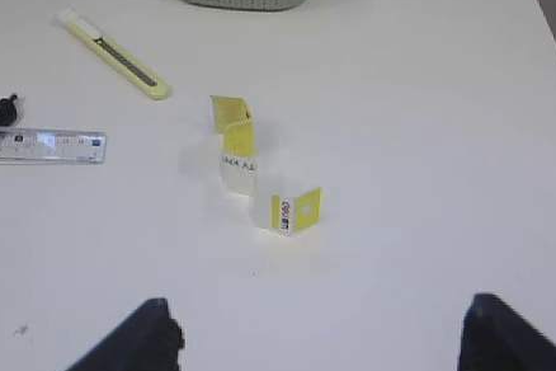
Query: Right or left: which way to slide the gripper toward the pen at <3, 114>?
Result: left
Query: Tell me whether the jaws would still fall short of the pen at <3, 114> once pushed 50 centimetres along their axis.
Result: no
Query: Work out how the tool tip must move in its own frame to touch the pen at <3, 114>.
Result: left: 21.7 centimetres; down: 6.7 centimetres; forward: 33.3 centimetres
